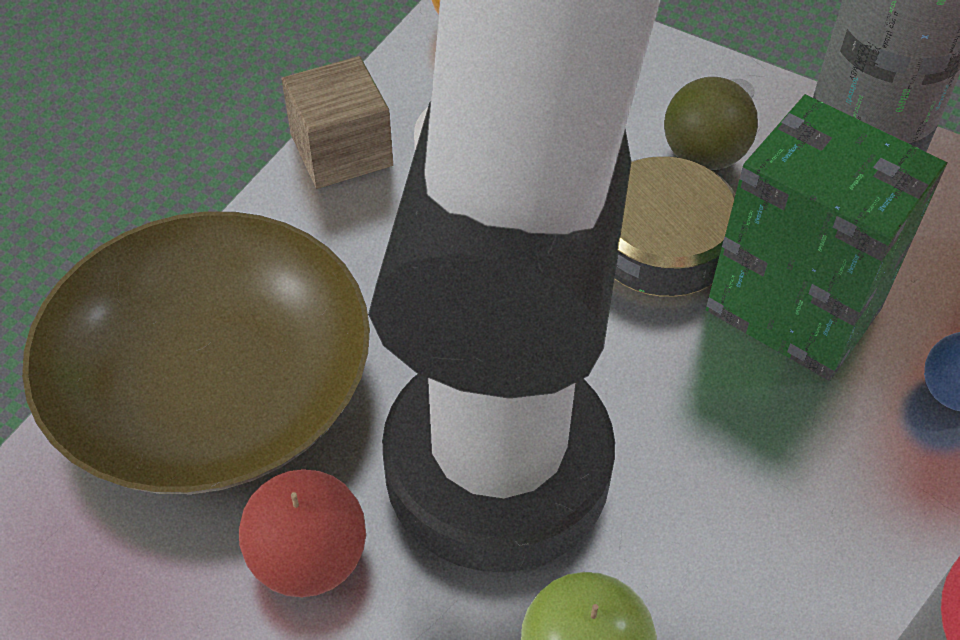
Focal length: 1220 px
In the comparison between the box located at (820, 233) and the ball located at (711, 122), the closer to the camera is the box.
In the comparison between pixel (305, 583) and the bowl located at (196, 352), the closer to the camera is pixel (305, 583).
In the comparison between pixel (949, 12) and pixel (516, 386), the closer to the camera is pixel (516, 386).
